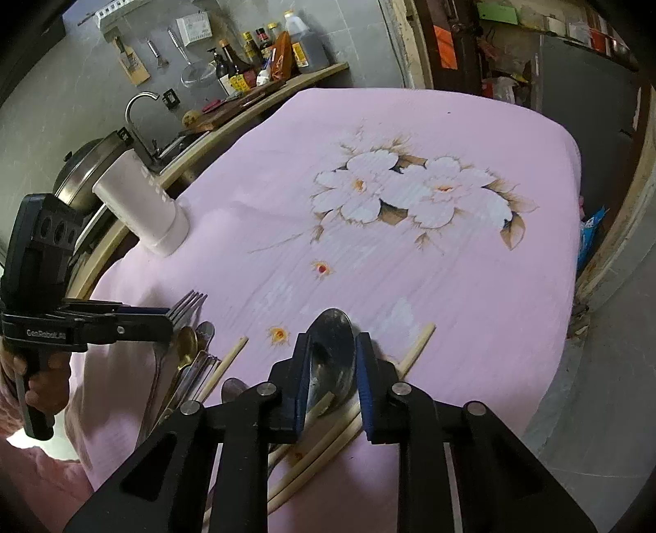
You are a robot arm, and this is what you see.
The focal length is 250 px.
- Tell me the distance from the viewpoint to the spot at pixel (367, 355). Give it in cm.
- That's 9.8 centimetres.
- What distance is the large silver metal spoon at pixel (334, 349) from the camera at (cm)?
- It's 11.6 centimetres away.
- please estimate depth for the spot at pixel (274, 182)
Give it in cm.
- About 25.5 centimetres.
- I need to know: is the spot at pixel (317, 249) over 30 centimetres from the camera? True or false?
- False
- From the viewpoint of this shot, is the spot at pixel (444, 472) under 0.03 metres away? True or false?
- False
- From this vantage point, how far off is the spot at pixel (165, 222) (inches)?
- The camera is 9.6 inches from the spot at pixel (165, 222).
